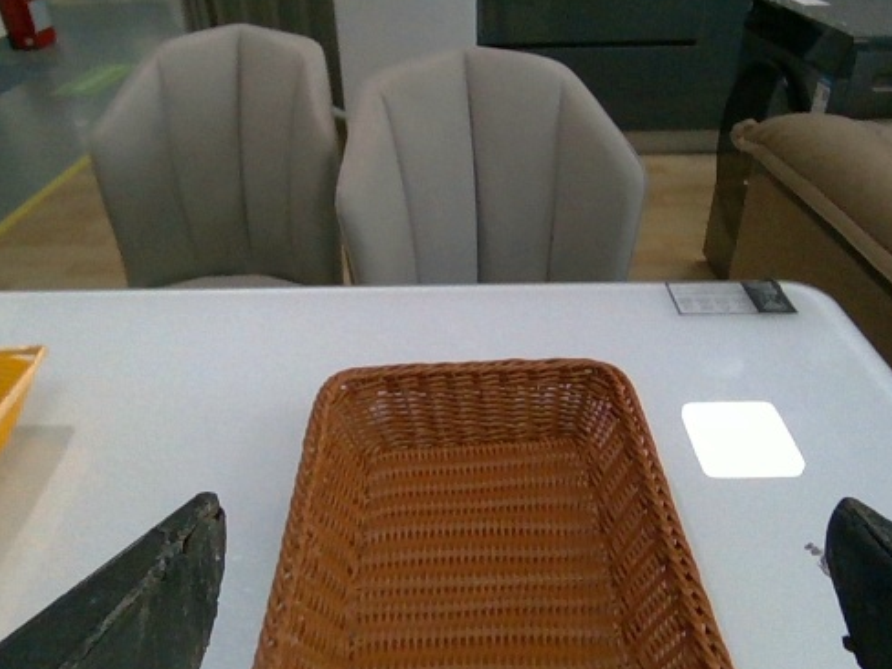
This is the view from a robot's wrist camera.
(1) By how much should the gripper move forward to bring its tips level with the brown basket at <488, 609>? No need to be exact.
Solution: 24 cm.
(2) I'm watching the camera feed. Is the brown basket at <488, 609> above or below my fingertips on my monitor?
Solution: Below.
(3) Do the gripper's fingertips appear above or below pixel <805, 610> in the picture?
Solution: Above.
